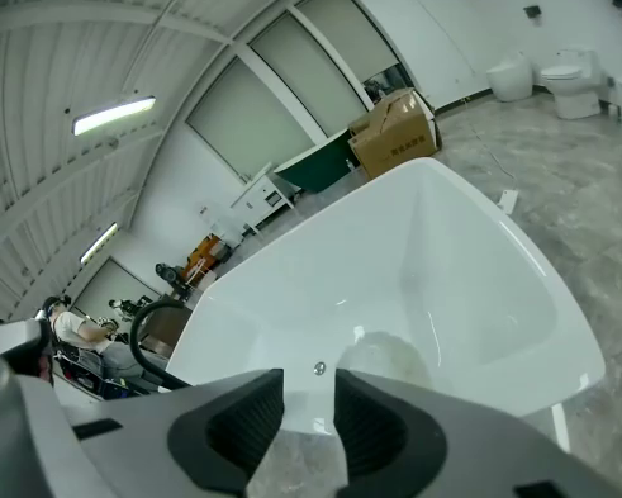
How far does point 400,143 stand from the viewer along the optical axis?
1.65 m

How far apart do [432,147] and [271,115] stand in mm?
2662

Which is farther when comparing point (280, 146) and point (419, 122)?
point (280, 146)

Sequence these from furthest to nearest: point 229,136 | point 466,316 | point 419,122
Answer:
point 229,136 → point 419,122 → point 466,316

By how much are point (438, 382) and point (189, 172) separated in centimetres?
486.5

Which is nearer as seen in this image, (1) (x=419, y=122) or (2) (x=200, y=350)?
(2) (x=200, y=350)

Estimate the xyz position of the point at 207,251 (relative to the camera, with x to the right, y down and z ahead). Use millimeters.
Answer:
(-2528, 10, 4358)

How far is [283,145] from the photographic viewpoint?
333.1 cm

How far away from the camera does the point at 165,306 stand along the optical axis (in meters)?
0.41

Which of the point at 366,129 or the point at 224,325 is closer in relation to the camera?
the point at 224,325

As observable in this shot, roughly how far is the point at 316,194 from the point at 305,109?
145.8 cm

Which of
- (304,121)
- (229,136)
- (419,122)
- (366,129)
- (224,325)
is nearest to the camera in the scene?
(224,325)

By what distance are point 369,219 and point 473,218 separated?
41.6 cm

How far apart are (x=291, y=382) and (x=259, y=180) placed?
3.05m

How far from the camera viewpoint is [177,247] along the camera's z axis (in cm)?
497.4

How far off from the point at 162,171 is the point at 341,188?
13.145 ft

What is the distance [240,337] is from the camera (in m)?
1.14

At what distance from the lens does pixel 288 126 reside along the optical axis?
3118 mm

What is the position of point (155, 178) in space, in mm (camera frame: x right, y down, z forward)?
(-3620, -1789, 3740)

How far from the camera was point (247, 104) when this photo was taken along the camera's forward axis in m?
2.94

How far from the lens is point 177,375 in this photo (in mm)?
799

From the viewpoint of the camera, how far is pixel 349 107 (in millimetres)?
2821

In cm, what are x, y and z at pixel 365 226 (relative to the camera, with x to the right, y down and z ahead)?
(22.0, -9.5, 76.8)
